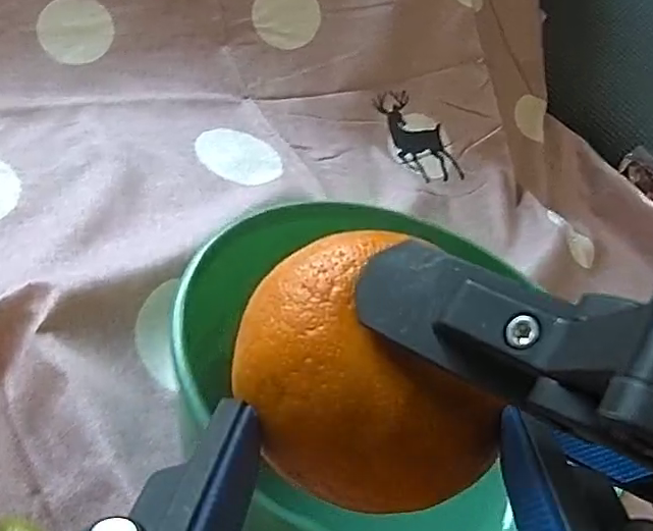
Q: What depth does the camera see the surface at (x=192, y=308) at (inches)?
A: 9.4 in
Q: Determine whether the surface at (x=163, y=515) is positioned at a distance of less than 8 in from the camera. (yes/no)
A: yes
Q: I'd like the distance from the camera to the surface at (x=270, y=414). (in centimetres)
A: 11.3 cm
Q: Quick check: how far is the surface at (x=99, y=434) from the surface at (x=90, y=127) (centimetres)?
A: 25.3 cm
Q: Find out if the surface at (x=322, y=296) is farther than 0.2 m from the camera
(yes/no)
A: no
